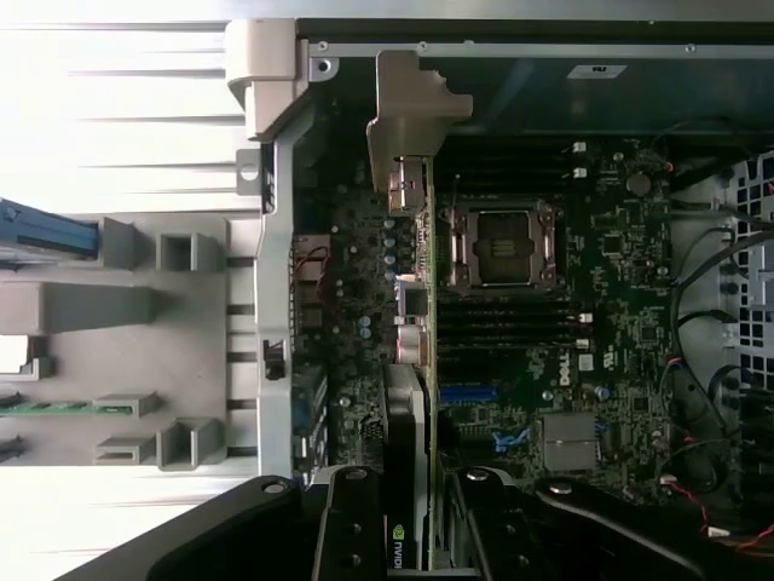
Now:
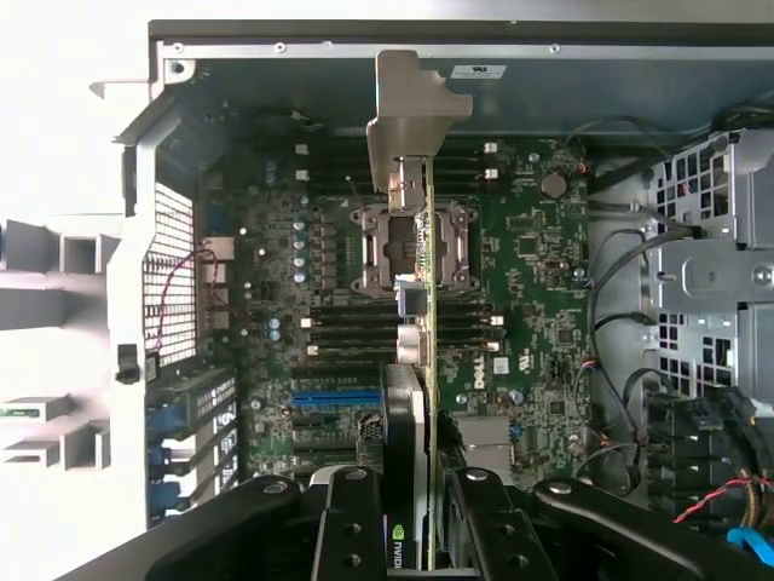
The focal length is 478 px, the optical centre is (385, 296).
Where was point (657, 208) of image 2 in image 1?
[737, 207]
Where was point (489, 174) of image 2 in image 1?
[578, 174]
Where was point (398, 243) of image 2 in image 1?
[487, 242]
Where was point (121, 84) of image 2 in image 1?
[266, 81]
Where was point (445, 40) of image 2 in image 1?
[583, 40]
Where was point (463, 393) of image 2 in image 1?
[549, 390]
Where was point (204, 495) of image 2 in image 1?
hidden
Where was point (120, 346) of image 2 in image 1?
[265, 341]
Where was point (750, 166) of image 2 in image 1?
out of view
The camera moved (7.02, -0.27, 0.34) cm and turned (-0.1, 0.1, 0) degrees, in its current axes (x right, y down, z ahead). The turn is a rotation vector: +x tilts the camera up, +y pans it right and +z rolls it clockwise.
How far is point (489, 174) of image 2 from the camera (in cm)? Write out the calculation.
Same point in image 1: (578, 174)
Lens distortion: small
With the camera's turn undone = (578, 174) rotated by (0.1, -0.1, 0) degrees = (577, 173)
Disparity in x = 577 − 489 = 88 px
Pixels from centre = 577 − 385 = 192 px
Depth = (focal length × move right − pixels from centre × move ahead) ÷ disparity = (478 × 7.02 − 192 × 0.34) ÷ 88 = (3355.56 − 65.28) ÷ 88 = 3290.28 ÷ 88 = 37.4 cm
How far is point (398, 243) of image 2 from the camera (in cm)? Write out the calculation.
Same point in image 1: (487, 242)
Lens distortion: small
With the camera's turn undone = (487, 242) rotated by (0.1, -0.1, 0) degrees = (486, 241)
Disparity in x = 486 − 398 = 88 px
Pixels from centre = 486 − 385 = 101 px
Depth = (focal length × move right − pixels from centre × move ahead) ÷ disparity = (478 × 7.02 − 101 × 0.34) ÷ 88 = (3355.56 − 34.34) ÷ 88 = 3321.22 ÷ 88 = 37.7 cm
